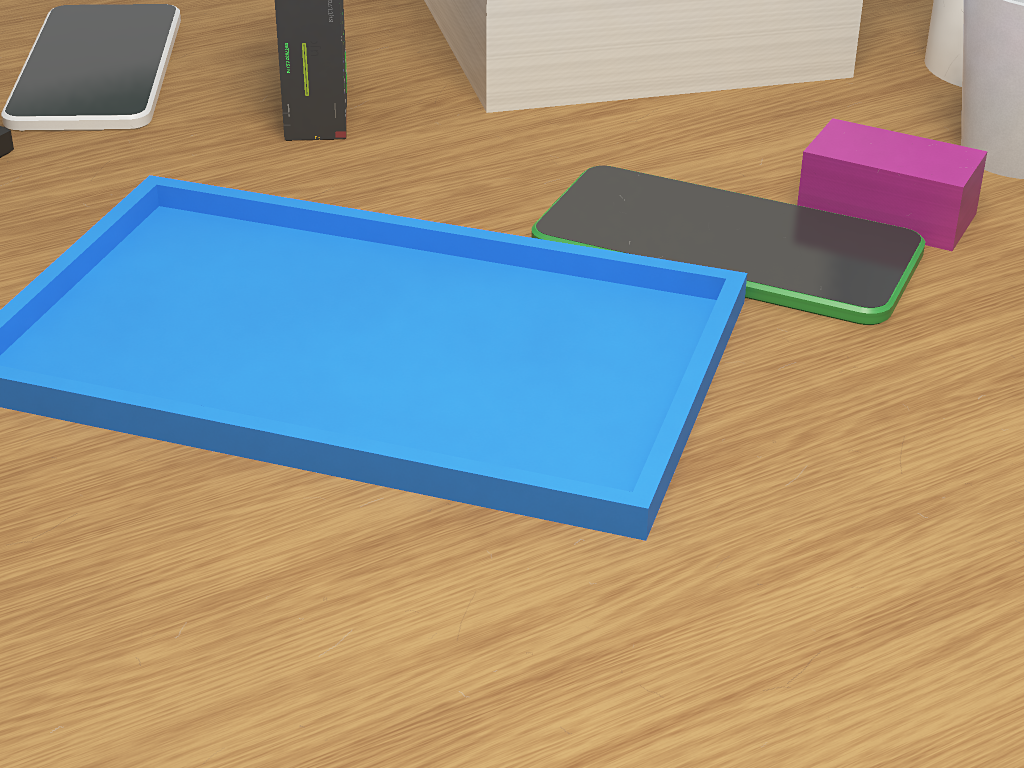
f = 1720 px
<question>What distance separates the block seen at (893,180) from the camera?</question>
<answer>about 0.752 m</answer>
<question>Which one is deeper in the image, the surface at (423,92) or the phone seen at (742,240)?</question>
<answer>the surface at (423,92)</answer>
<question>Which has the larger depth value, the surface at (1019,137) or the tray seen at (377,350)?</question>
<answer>the surface at (1019,137)</answer>
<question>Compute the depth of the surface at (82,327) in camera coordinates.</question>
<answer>about 0.691 m</answer>
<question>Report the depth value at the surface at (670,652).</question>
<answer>about 0.539 m</answer>
